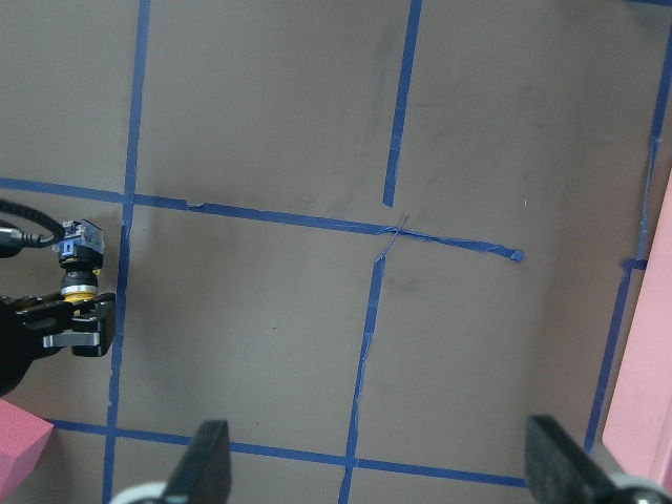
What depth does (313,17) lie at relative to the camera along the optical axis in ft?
1.43

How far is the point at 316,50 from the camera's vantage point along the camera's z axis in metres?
0.44

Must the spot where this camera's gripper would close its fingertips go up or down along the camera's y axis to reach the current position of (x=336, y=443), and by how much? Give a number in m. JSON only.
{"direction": "down", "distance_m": 0.133}

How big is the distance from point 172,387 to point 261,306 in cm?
12.4

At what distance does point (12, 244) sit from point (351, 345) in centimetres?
30.0

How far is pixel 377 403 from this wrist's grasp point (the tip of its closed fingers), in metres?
0.34

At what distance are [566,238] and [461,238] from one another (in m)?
0.10

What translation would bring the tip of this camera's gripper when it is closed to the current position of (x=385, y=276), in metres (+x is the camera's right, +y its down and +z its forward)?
(0.034, -0.036, 0.307)

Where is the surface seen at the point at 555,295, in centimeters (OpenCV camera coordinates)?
(21.0, 4.0, 46.9)

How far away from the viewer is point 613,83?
0.44m

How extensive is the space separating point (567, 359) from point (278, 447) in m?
0.30

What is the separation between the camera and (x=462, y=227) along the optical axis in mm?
461

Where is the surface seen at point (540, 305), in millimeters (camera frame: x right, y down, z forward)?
(196, 49, 470)

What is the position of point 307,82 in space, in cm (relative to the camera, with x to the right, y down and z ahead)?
(-2.8, -15.6, 44.4)

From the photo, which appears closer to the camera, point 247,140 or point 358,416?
point 247,140

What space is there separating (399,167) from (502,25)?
154 millimetres

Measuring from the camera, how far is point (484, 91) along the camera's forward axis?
1.455 ft

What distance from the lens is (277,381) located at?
48.3 centimetres

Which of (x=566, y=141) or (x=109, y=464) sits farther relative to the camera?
(x=109, y=464)

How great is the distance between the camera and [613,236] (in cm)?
46.0

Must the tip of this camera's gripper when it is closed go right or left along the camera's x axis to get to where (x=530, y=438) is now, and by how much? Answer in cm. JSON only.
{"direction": "right", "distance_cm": 4.4}

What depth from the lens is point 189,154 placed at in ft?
1.49

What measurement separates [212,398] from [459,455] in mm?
254

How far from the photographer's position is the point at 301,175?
45.6 cm
